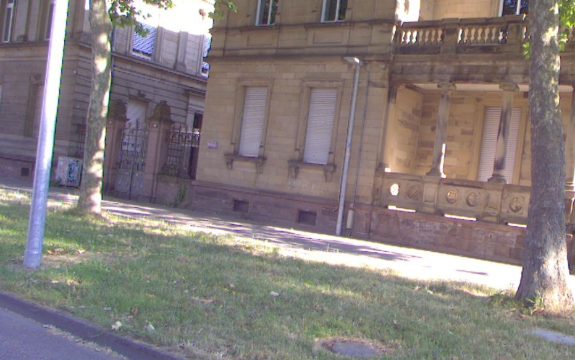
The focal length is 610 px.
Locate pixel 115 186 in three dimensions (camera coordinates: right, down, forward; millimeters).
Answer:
(-6073, 259, 23539)

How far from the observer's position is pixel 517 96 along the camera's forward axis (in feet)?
50.1

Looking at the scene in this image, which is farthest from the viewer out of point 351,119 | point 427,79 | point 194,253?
point 351,119

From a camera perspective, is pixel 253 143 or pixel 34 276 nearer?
pixel 34 276

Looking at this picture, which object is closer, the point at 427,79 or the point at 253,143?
the point at 427,79

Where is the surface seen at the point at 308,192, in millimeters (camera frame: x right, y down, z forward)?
(625, 345, 17187)

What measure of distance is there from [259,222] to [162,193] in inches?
186

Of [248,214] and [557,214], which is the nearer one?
[557,214]

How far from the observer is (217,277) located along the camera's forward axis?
26.6 ft

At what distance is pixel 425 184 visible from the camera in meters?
14.9

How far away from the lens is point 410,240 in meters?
14.9

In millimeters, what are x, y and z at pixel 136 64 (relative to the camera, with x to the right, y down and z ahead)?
(-6076, -4561, 26974)

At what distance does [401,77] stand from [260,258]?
7530 mm

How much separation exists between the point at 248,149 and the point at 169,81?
1044 centimetres

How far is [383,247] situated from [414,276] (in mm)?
4519

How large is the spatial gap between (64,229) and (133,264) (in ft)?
12.6

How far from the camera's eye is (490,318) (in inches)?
274

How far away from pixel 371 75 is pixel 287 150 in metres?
3.37

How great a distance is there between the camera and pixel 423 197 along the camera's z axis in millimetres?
14898

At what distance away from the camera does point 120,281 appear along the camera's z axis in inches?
293

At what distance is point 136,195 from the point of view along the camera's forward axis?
2267cm

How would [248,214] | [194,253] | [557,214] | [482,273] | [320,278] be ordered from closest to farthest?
[557,214], [320,278], [194,253], [482,273], [248,214]

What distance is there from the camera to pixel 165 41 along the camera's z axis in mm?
28189
